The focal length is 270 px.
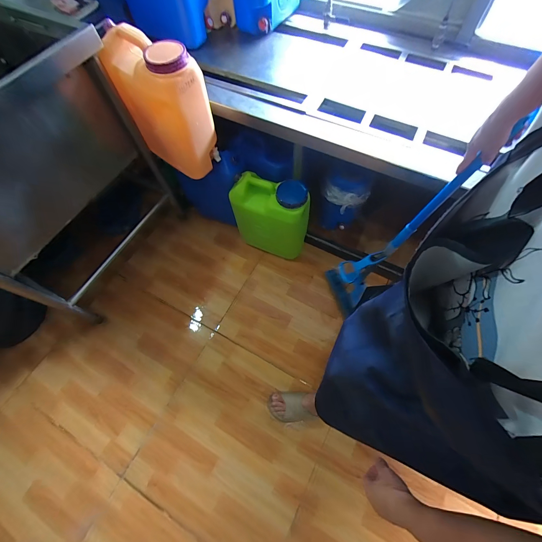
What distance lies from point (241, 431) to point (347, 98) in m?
1.447

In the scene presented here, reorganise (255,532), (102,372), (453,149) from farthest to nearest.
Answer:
(102,372) → (255,532) → (453,149)

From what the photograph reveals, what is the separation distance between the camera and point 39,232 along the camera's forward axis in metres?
0.927

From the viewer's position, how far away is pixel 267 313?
1.303 meters

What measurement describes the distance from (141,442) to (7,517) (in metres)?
0.499

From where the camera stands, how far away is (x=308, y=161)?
1.191m

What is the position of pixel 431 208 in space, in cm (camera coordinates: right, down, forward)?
(43.4, -17.1, 72.2)

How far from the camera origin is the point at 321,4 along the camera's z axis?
1.164 meters

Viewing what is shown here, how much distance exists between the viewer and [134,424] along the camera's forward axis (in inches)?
45.99

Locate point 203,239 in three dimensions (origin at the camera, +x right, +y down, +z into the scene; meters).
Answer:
(-0.373, -0.182, 1.497)

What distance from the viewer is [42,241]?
94.4cm

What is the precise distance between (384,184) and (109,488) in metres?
1.769

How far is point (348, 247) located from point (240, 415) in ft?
3.205

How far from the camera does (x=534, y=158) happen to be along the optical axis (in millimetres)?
187

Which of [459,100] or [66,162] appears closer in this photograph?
[66,162]

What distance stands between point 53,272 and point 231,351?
1.027m

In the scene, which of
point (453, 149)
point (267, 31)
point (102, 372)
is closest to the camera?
point (453, 149)

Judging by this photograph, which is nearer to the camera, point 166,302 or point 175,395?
point 175,395

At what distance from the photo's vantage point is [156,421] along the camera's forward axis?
116.6 cm

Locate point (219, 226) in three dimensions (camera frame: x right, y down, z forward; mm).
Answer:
(-282, -251, 1485)

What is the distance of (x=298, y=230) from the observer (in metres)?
1.366

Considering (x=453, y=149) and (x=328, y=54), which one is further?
(x=328, y=54)

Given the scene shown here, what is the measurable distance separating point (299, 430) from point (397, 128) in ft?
3.779
